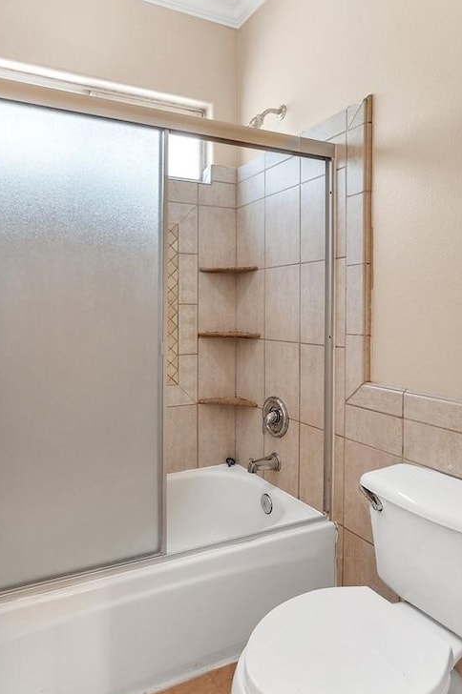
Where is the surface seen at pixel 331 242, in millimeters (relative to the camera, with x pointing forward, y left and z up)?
(1826, -377, 393)

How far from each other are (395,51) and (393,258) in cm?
65

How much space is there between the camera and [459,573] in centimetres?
114

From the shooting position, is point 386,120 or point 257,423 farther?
point 257,423

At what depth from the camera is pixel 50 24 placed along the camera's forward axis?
79.6 inches

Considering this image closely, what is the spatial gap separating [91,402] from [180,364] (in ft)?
3.32

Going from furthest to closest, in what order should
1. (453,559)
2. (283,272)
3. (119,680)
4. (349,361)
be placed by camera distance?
1. (283,272)
2. (349,361)
3. (119,680)
4. (453,559)

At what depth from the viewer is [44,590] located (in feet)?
4.35

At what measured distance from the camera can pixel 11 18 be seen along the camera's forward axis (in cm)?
195

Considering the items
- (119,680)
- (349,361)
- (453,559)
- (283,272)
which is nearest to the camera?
(453,559)

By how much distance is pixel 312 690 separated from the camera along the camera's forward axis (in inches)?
36.6

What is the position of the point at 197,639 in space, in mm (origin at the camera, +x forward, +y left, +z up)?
(1522, 111, -945)

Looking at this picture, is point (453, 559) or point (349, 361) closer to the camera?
point (453, 559)

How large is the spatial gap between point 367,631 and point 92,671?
820 mm

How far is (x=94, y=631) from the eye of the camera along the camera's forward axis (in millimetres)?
1358

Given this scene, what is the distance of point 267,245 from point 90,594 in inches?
63.0

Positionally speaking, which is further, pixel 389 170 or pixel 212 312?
pixel 212 312

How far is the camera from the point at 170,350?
234 cm

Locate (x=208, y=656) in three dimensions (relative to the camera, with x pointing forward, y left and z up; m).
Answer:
(1.56, 0.08, -1.02)

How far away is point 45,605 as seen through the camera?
1.30m

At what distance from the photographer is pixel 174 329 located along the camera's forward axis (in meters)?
2.34

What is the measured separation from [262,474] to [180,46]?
210cm

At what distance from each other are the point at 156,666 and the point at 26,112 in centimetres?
168
